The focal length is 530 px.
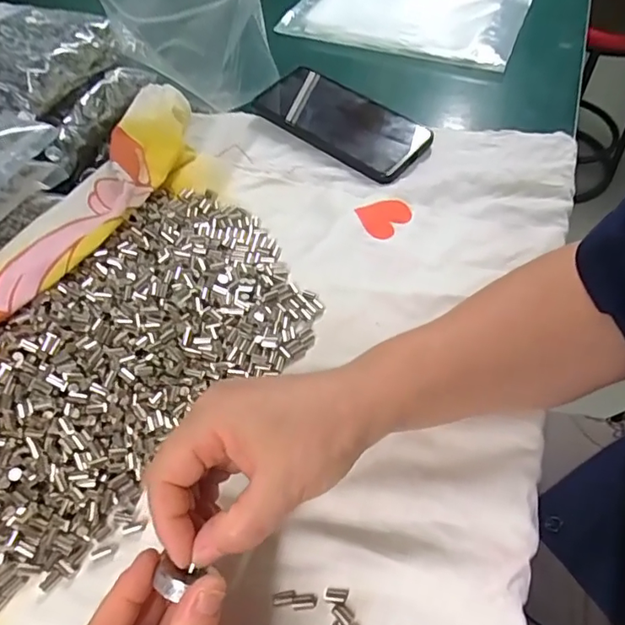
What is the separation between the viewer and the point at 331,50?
2.034 feet

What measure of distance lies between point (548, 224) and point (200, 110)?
0.34 m

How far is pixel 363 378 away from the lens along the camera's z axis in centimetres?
25.4

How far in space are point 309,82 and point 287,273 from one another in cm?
22.9

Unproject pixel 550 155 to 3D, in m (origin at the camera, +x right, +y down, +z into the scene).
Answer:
(0.216, -0.140, 0.475)

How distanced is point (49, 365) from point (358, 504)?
0.20 meters

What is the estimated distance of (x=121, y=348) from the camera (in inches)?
13.20

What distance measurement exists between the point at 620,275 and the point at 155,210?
341mm

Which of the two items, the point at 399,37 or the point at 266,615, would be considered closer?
the point at 266,615

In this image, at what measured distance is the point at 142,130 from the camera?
1.498 ft

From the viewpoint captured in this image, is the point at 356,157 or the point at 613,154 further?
the point at 613,154

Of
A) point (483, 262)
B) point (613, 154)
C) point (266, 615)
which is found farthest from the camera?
point (613, 154)

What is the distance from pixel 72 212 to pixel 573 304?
34.6cm

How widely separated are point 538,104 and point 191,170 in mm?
338

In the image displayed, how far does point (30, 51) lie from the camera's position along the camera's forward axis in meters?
0.42

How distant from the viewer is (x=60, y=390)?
319 millimetres

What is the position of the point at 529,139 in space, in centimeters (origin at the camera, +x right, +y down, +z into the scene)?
(20.3, -15.9, 49.3)

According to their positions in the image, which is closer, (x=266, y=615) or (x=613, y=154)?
(x=266, y=615)

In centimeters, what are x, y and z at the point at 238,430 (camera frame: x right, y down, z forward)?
(-3.1, 5.1, 22.3)

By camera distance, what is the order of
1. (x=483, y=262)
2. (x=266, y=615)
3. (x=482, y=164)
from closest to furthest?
(x=266, y=615)
(x=483, y=262)
(x=482, y=164)

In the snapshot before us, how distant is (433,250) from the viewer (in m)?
0.41

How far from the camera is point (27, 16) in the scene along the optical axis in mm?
450

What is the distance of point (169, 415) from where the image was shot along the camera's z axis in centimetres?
32.5
